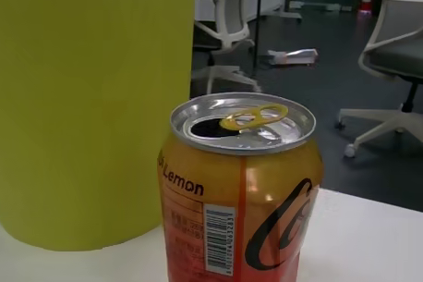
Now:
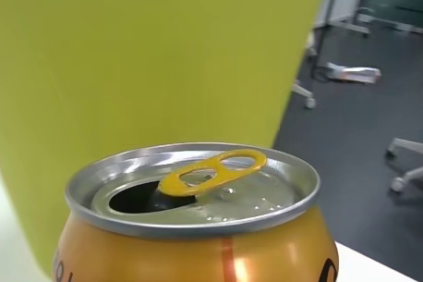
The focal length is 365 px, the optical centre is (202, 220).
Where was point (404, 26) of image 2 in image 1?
[333, 6]
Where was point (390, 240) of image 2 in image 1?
hidden
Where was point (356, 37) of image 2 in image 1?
[290, 23]
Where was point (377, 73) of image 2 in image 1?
[315, 53]
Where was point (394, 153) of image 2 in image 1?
[343, 123]
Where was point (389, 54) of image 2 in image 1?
[323, 34]
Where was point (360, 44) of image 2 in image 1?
[295, 29]
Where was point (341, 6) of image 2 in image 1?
out of view
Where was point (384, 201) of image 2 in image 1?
[340, 167]
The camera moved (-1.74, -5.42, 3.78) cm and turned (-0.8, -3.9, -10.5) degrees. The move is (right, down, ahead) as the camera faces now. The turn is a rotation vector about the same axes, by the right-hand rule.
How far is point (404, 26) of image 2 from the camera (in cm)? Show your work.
Match in image 1: (333, 6)
Lens distortion: too large to triangulate
Depth by eye ≈ 511.2 cm
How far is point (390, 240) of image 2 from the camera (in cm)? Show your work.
Match in image 1: hidden, so can't triangulate
Depth by eye ≈ 148.6 cm
